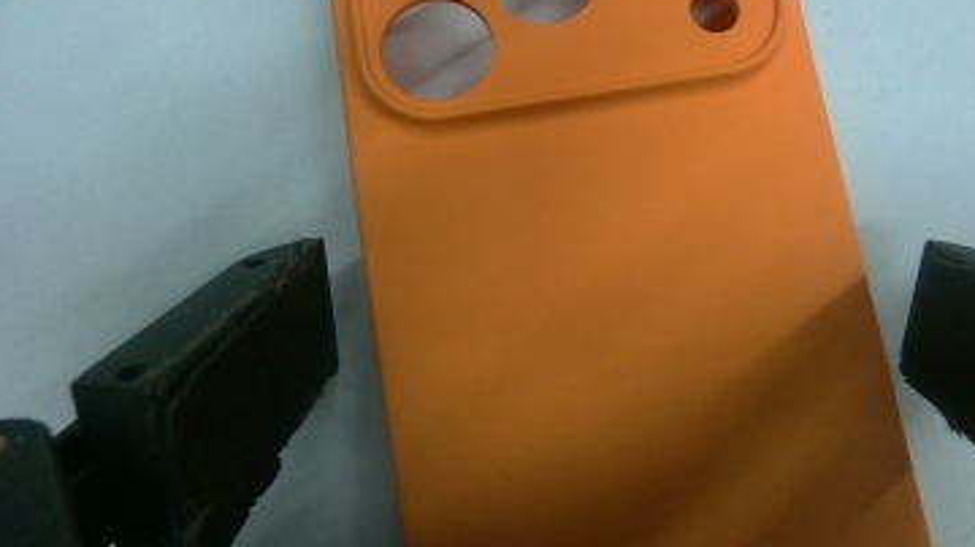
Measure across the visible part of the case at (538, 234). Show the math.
Actual size ~ 7.3 cm
Endpoints: (364, 258), (844, 193)
Size in the image = sqrt((844 - 364)**2 + (258 - 193)**2) = 484 px
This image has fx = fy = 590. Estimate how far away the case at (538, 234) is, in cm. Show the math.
Distance = focal length * actual size / size in the image = 590 * 7.3 / 484 = 8.9 cm
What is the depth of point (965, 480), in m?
0.098
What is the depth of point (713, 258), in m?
0.088
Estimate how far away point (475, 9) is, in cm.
9.1
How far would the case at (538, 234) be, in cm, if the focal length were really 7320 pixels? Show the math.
Distance = focal length * actual size / size in the image = 7320 * 7.3 / 484 = 110.4 cm
